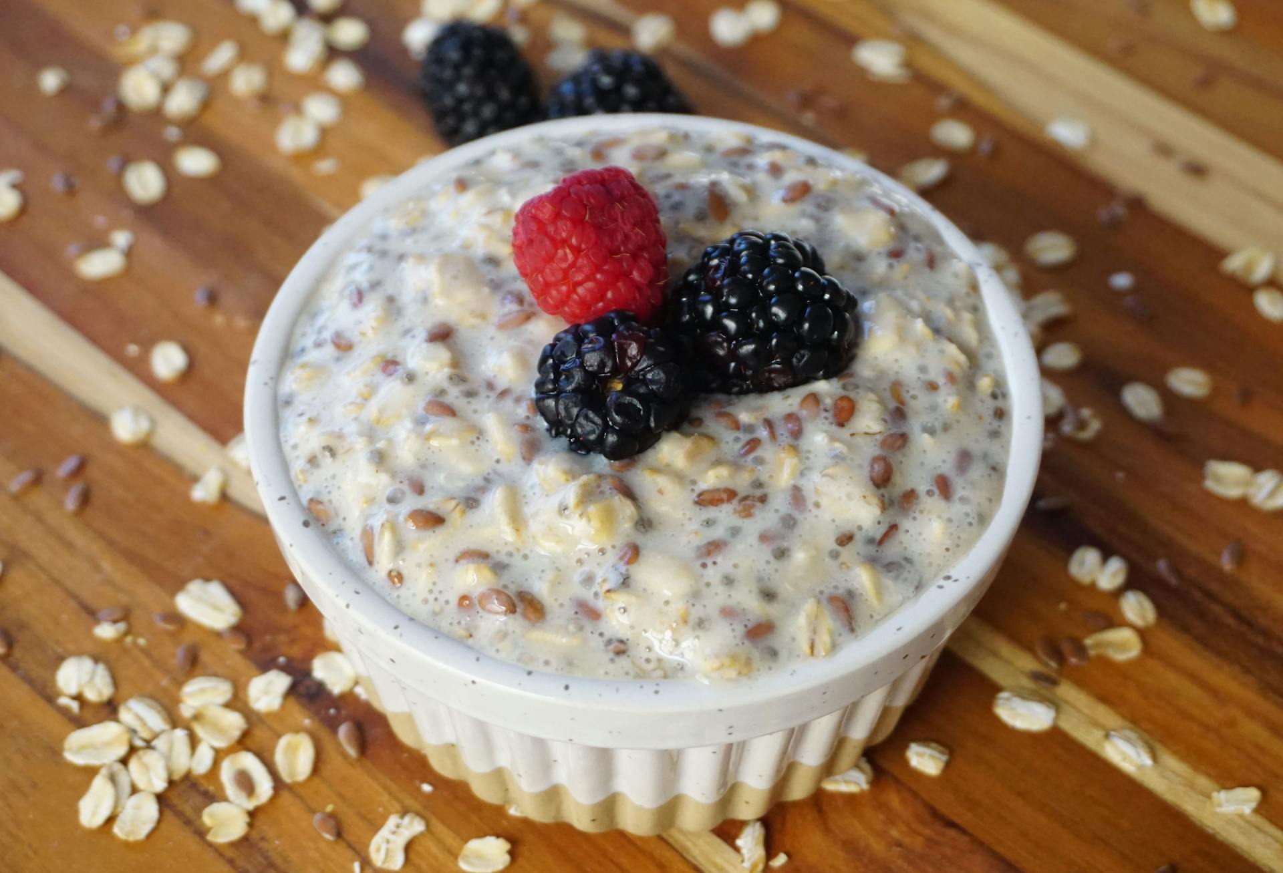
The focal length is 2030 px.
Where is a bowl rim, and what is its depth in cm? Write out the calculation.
Position in the image: (637, 690)
Endpoints: (245, 427), (1022, 510)
Size in the image = sqrt((1022 - 245)^2 + (510 - 427)^2) = 781 px
True size: about 9.6 cm
Distance = focal length * true size / size in the image = 2030 * 9.6 / 781 = 25.0 cm
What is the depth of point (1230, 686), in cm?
29.3
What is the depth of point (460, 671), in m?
0.238
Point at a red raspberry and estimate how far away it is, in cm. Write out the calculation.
Position in the image: (593, 246)
Endpoints: (520, 209), (665, 284)
Size in the image = sqrt((665 - 520)^2 + (284 - 209)^2) = 163 px
True size: about 2.0 cm
Distance = focal length * true size / size in the image = 2030 * 2.0 / 163 = 24.9 cm
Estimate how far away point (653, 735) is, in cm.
24.0
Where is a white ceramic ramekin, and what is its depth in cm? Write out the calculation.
Position in the image: (649, 718)
Endpoints: (284, 552), (931, 654)
Size in the image = sqrt((931 - 284)^2 + (654 - 552)^2) = 655 px
True size: about 8.2 cm
Distance = focal length * true size / size in the image = 2030 * 8.2 / 655 = 25.4 cm
